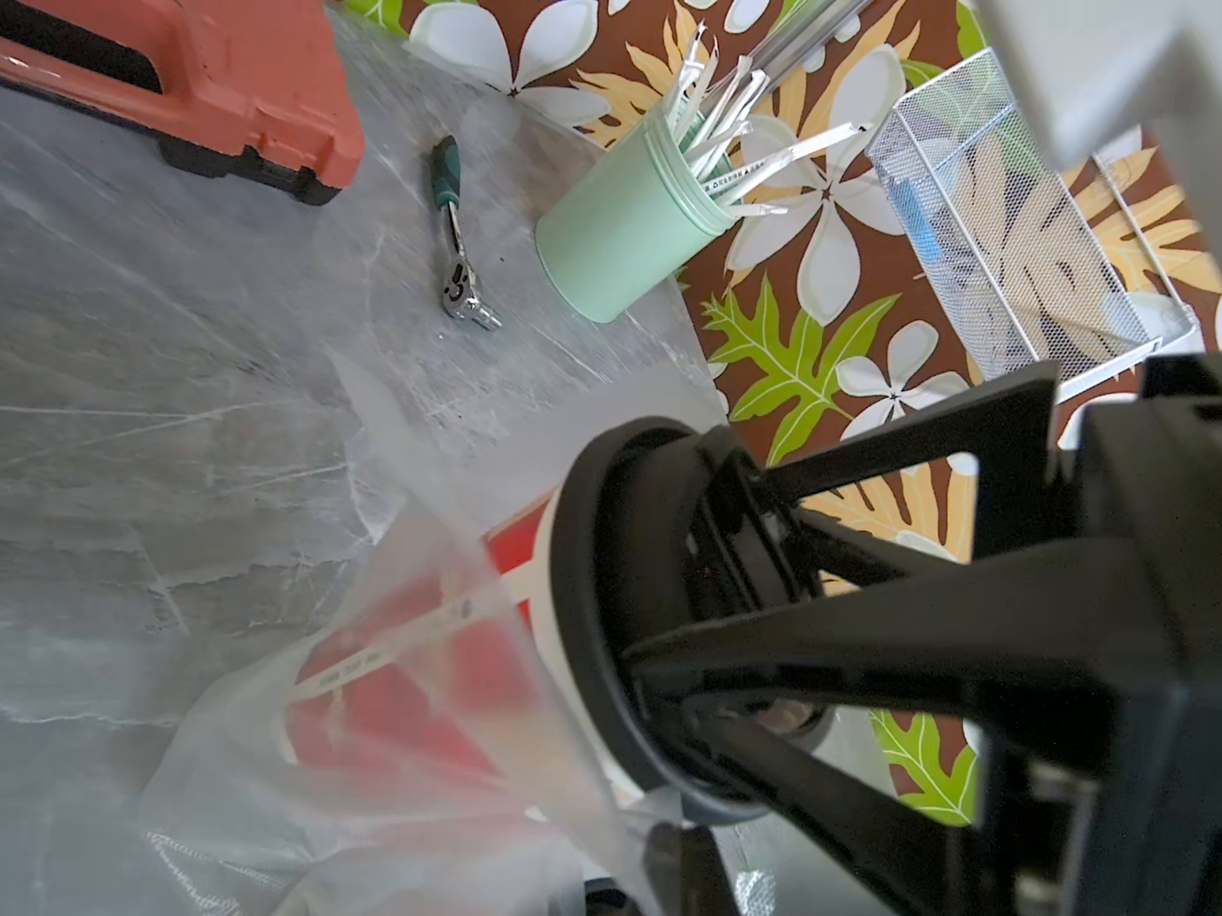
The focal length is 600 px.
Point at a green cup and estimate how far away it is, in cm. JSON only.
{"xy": [636, 219], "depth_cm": 48.1}
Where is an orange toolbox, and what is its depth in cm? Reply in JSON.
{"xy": [222, 75], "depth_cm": 28.4}
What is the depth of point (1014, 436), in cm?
12.4
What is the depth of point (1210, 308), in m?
0.509
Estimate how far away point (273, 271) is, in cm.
33.7
